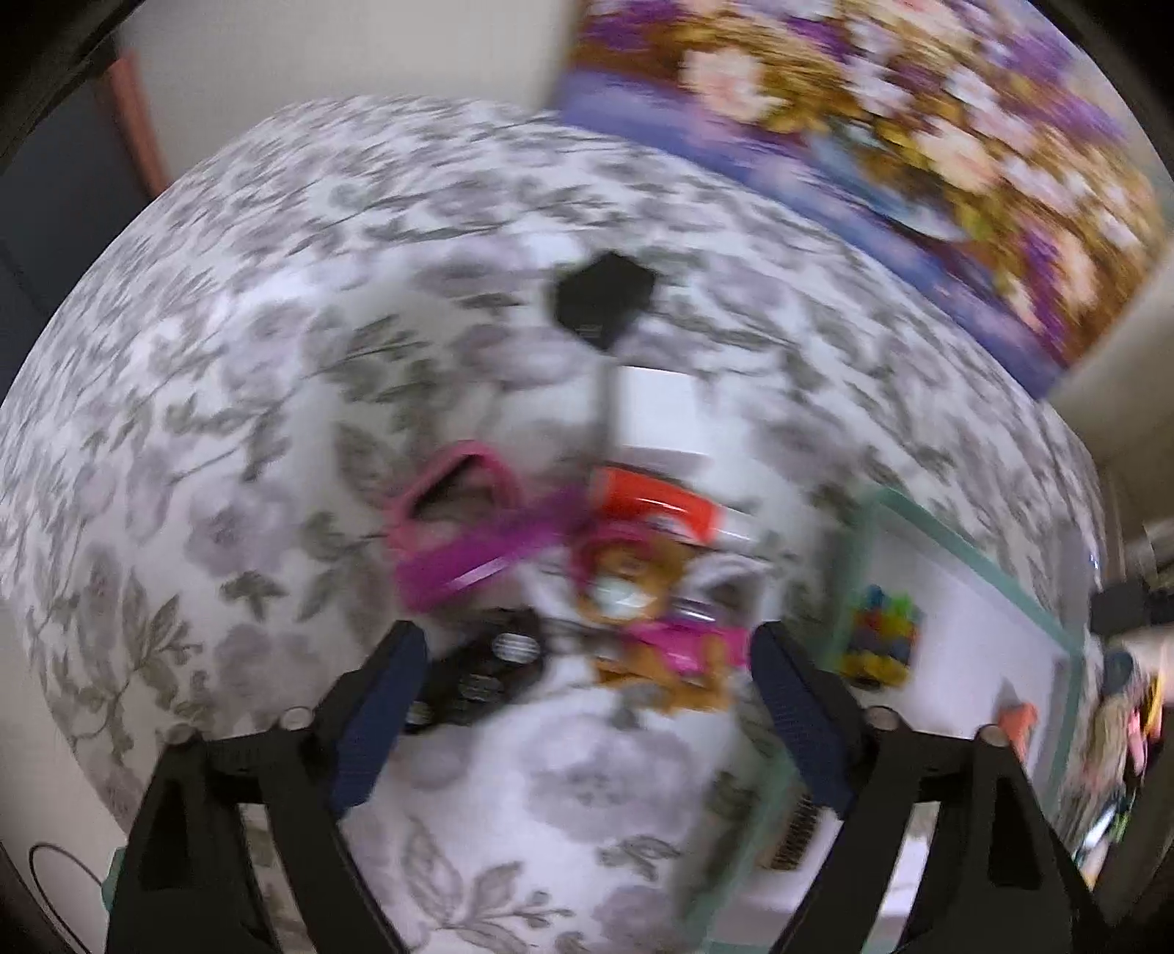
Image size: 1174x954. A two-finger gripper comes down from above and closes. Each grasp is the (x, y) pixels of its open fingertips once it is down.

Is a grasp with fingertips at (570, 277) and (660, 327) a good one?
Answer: Yes

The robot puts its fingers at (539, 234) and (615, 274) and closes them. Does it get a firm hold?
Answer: No

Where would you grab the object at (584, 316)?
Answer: [[551, 267], [674, 346]]

